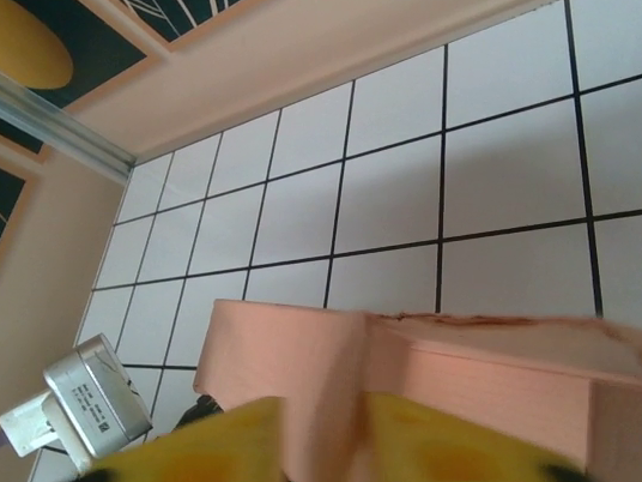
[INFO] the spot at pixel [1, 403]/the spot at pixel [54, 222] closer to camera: the spot at pixel [1, 403]
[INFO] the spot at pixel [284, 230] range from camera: 46.3 cm
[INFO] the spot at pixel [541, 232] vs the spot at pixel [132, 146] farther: the spot at pixel [132, 146]
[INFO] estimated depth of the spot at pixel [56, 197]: 69.5 cm
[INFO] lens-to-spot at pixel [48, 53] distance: 57.8 cm
